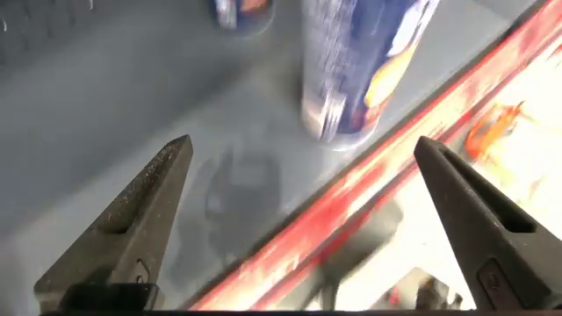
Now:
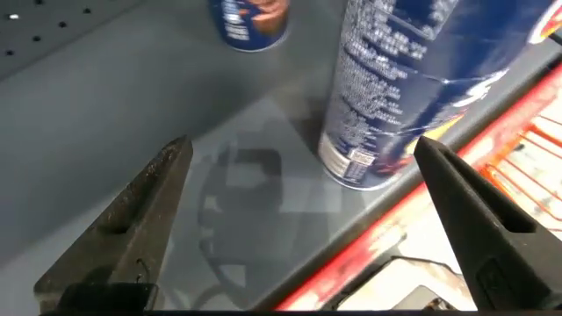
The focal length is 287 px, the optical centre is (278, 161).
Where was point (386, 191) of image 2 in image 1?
[364, 150]
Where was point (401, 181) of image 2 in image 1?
[377, 140]
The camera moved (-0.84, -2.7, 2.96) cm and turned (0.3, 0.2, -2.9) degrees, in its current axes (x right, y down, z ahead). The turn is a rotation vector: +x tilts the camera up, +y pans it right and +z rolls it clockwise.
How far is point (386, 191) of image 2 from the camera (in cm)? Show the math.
Same point in image 1: (364, 150)
Lens distortion: small
Without the rotation = (364, 150) rotated by (-0.3, -0.2, 2.9) degrees = (363, 156)
Disparity in y = 156 - 191 = -35 px
Pixels from centre = 156 - 161 = -5 px
Depth = (focal length * move down - pixels from centre * move ahead) / disparity = (287 * (-2.7) - (-5) * 2.96) / (-35) = (-774.9 - (-14.8)) / (-35) = -760.1 / (-35) = 21.7 cm
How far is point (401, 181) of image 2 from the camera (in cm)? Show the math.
Same point in image 1: (377, 140)
Lens distortion: small
Without the rotation = (377, 140) rotated by (-0.3, -0.2, 2.9) degrees = (377, 147)
Disparity in y = 147 - 181 = -34 px
Pixels from centre = 147 - 161 = -14 px
Depth = (focal length * move down - pixels from centre * move ahead) / disparity = (287 * (-2.7) - (-14) * 2.96) / (-34) = (-774.9 - (-41.44)) / (-34) = -733.46 / (-34) = 21.6 cm
